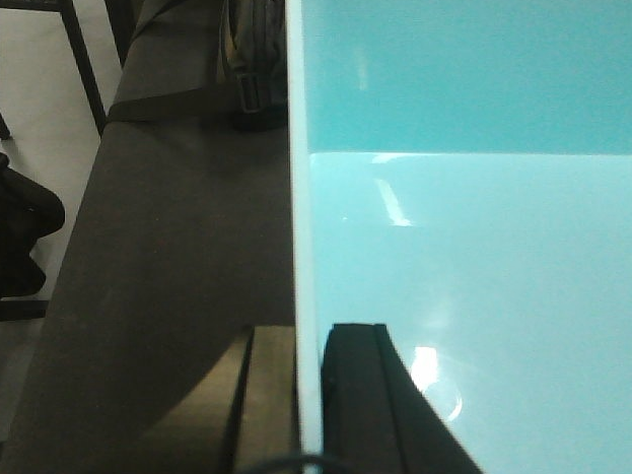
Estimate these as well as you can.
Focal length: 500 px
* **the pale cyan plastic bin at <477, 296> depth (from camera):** 8in
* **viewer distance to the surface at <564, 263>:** 9in
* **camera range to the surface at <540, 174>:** 9in
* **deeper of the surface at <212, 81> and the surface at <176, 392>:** the surface at <212, 81>
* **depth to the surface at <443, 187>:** 9in
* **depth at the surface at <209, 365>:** 19in
